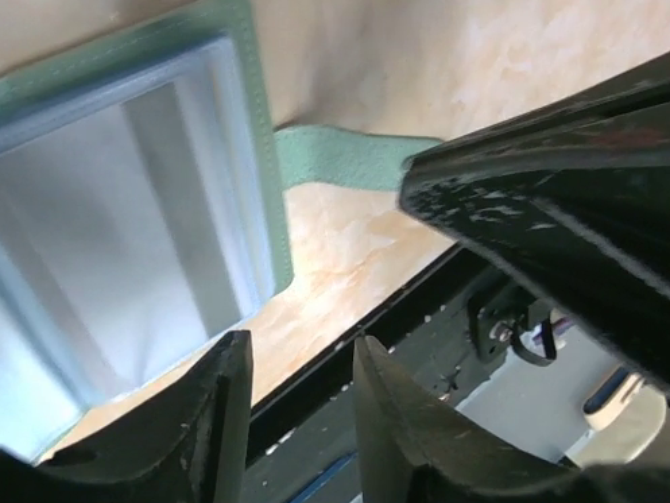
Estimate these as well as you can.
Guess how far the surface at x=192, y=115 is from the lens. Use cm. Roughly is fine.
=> 15 cm
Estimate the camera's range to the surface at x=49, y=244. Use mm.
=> 132 mm
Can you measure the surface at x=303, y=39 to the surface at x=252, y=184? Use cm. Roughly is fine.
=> 4 cm
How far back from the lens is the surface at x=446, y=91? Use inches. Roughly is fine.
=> 8 in
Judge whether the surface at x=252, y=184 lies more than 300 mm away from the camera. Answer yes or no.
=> No
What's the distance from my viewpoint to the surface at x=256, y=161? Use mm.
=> 172 mm
